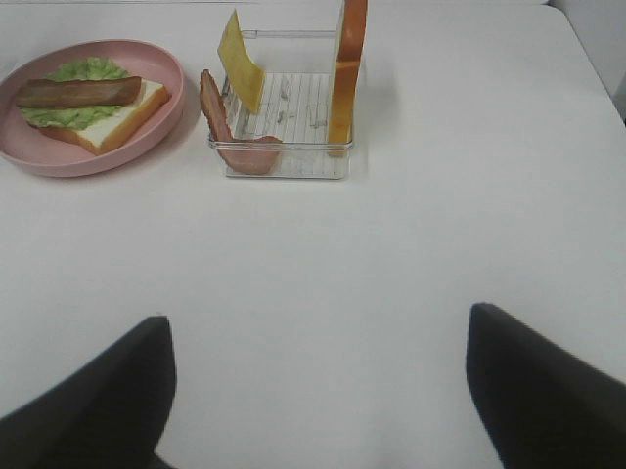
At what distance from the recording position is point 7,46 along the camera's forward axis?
2.034 ft

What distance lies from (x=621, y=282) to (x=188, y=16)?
0.58 meters

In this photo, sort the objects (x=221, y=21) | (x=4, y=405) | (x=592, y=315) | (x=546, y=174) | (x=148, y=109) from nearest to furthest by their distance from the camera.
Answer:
(x=4, y=405), (x=592, y=315), (x=546, y=174), (x=148, y=109), (x=221, y=21)

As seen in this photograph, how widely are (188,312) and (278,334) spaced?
74mm

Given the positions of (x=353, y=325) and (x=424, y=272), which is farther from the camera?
(x=424, y=272)

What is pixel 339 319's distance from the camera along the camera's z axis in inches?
14.74

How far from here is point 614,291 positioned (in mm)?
385

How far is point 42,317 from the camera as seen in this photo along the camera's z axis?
38.2 cm

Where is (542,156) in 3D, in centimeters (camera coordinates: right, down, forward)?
(22.4, -5.8, 48.0)

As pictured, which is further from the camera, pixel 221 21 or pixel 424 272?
pixel 221 21

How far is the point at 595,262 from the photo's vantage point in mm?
402

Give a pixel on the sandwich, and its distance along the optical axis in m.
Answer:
(89, 98), 0.497 m

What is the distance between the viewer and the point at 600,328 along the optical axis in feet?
1.20

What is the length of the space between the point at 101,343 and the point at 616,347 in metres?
0.38

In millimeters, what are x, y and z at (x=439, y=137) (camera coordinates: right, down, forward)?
(130, -81, 502)

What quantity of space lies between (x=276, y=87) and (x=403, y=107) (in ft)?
0.48

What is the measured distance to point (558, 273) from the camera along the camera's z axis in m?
0.40

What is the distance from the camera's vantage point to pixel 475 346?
114mm
